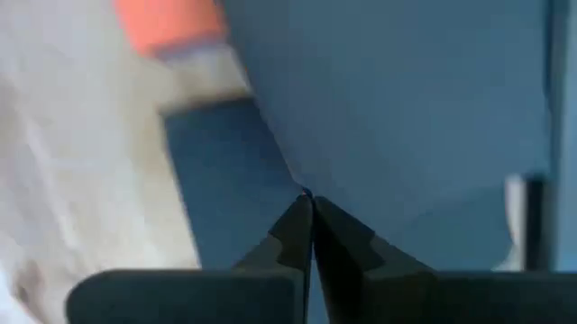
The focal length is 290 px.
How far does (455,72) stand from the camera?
0.772 feet

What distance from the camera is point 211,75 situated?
0.204m

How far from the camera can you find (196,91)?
0.665 ft

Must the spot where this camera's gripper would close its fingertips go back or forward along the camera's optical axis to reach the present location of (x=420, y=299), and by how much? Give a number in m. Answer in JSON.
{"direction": "back", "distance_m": 0.070}

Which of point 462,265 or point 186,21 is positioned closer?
point 186,21

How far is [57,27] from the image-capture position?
0.174 metres

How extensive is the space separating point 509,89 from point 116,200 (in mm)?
327

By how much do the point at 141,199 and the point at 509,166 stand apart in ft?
1.066

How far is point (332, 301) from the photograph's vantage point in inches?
3.21

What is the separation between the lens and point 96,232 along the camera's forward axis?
200mm

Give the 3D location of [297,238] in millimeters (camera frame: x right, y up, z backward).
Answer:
(3, -18, -71)

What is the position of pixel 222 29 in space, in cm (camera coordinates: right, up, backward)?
(-4.5, 9.2, -19.9)

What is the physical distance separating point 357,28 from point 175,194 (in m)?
0.176

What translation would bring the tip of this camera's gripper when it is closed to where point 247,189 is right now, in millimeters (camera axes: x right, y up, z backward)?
(-41, -2, -116)

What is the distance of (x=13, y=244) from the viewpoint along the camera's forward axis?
18.7cm

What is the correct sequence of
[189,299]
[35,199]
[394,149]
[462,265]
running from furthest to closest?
[462,265] > [394,149] > [35,199] > [189,299]

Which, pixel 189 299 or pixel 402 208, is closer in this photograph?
pixel 189 299

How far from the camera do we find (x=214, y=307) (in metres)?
0.035

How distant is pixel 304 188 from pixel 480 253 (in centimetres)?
21.3

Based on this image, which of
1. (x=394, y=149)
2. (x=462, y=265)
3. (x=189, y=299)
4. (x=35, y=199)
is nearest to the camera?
(x=189, y=299)

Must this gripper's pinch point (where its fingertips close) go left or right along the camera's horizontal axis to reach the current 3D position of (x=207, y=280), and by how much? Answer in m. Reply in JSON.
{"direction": "left", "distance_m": 0.020}

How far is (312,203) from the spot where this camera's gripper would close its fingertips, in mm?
15

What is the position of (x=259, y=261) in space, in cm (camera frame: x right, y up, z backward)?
(-0.6, -2.0, -6.0)

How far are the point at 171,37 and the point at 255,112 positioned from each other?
0.242 feet

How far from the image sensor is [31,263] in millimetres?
192

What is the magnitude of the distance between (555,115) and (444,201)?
129 millimetres
